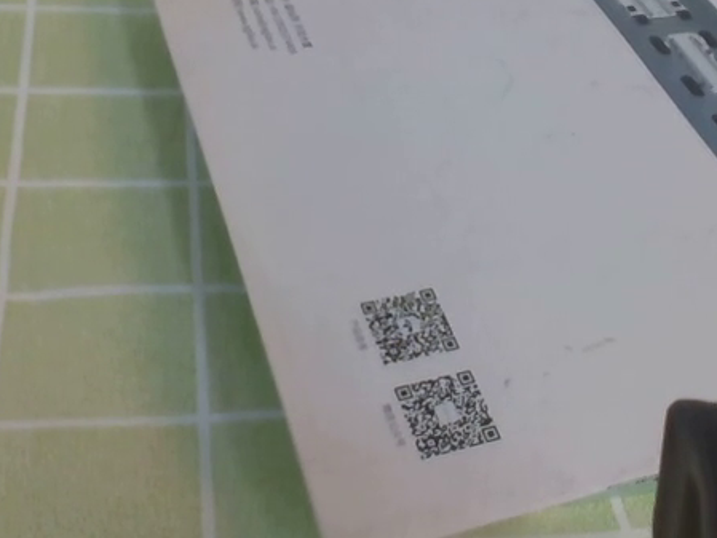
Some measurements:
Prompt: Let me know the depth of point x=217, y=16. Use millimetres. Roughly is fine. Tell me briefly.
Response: Maybe 314 millimetres.

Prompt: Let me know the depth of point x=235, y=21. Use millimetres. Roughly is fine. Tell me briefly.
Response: About 313 millimetres.

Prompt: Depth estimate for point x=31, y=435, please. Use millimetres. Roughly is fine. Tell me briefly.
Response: 227 millimetres or so.

